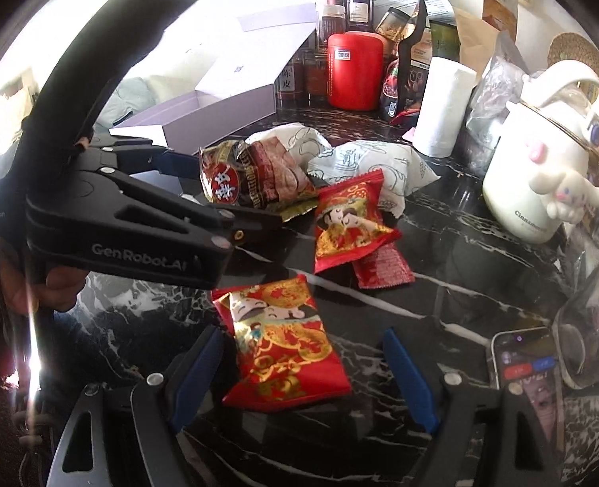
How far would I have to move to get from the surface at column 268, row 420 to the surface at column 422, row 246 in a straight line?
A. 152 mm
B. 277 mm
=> A. 152 mm
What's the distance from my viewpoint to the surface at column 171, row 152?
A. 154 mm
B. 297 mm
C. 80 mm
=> A. 154 mm
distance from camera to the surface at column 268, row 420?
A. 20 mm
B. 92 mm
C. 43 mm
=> B. 92 mm
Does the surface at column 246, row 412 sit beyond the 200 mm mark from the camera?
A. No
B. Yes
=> A. No
